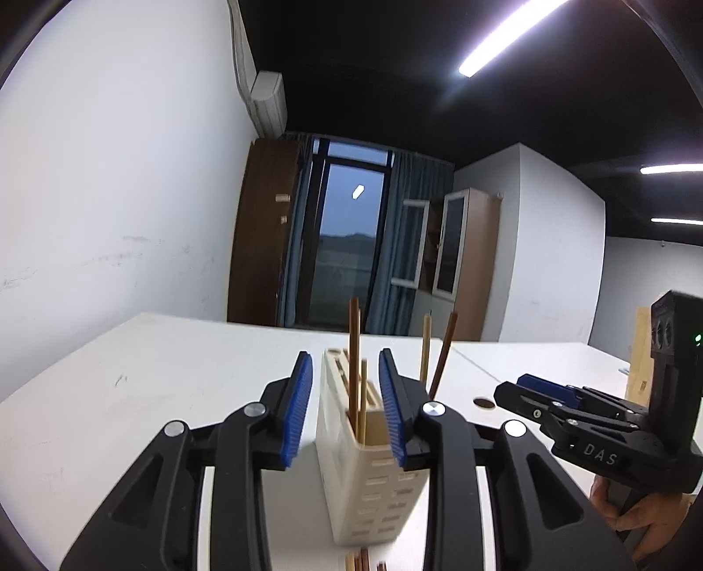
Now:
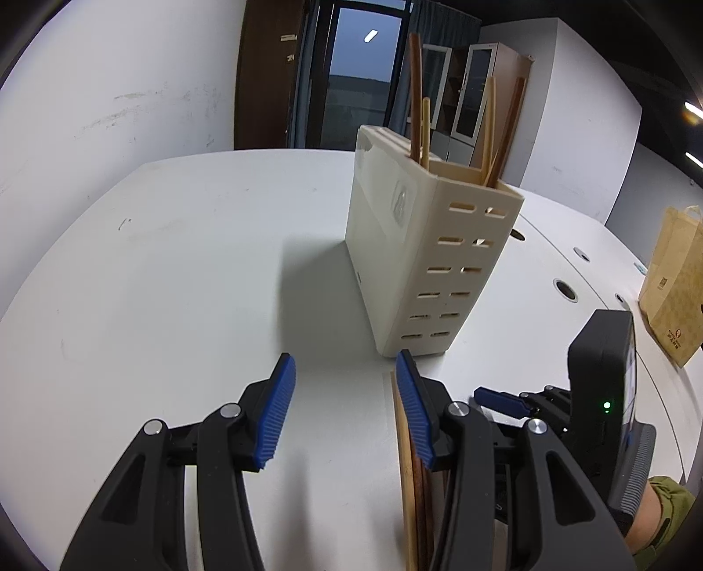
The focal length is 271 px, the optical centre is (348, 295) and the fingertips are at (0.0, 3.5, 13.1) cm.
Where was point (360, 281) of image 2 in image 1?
[324, 481]
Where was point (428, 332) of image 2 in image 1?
[375, 529]
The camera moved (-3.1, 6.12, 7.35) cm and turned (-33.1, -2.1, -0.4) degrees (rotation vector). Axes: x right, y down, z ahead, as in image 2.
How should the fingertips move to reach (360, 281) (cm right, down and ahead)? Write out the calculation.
In image 1: (324, 481)
Lens distortion: too large to triangulate
Depth ≈ 27.9 cm
Right of the camera = (x - centre x) · depth / focal length = (360 - 348) · 27.9 / 271 = 1.2 cm
Down from the camera = (y - centre y) · depth / focal length = (281 - 295) · 27.9 / 271 = -1.4 cm
From the fingertips = (right, down, depth) - fingertips = (1.2, -1.4, 27.9) - (0.0, 3.5, 13.1) = (1.2, -4.9, 14.8) cm
Would closing now pinch that exact spot? no
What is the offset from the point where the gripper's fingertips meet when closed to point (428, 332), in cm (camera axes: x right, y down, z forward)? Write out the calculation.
In image 1: (375, 529)
Lens distortion: significant, but it mostly cancels in the depth
Without the rotation = (375, 529) rotated by (33.1, 2.1, 0.4) degrees = (377, 332)
Parallax in x = 377 - 428 = -51 px
Pixels from centre = 377 - 348 = 29 px
Depth = (focal length · move right - pixels from centre · move ahead) / parallax = (271 · (-3.1) - 29 · 7.35) / (-51) = (-840.1 - 213.15) / (-51) = -1053.25 / (-51) = 20.7 cm
Right of the camera ≈ 6.3 cm
Down from the camera ≈ 2.9 cm
From the fingertips = (right, down, depth) - fingertips = (6.3, 2.9, 20.7) - (0.0, 3.5, 13.1) = (6.3, -0.6, 7.6) cm
Would closing now pinch that exact spot? no
